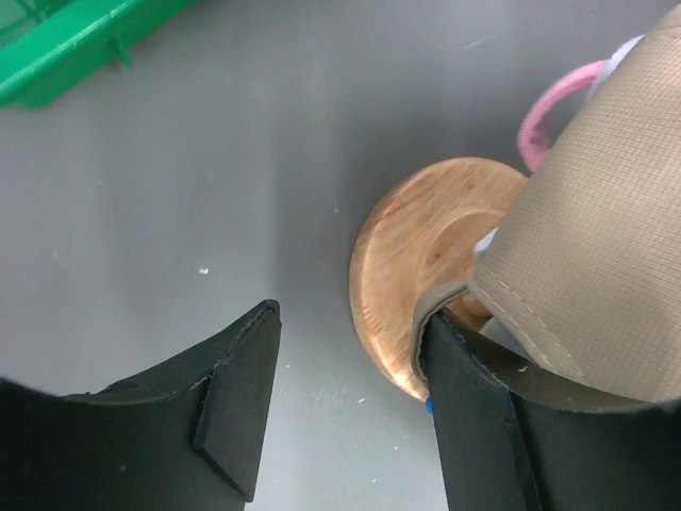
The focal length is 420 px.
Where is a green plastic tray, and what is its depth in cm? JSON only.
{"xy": [55, 42], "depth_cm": 14.1}
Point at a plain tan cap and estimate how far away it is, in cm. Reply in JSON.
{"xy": [578, 272], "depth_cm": 9.9}
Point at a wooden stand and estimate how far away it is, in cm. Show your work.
Pixel: (419, 234)
Edge pixels: (372, 358), (465, 157)
Size in the image = √((465 - 372)² + (358 - 157)²) = 221 px
Actual size ≈ 12.5 cm
Depth = focal length · actual size / size in the image = 420 · 12.5 / 221 = 23.8 cm
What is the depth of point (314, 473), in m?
0.239
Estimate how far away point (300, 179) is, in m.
0.233
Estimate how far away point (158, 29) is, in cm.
20.6
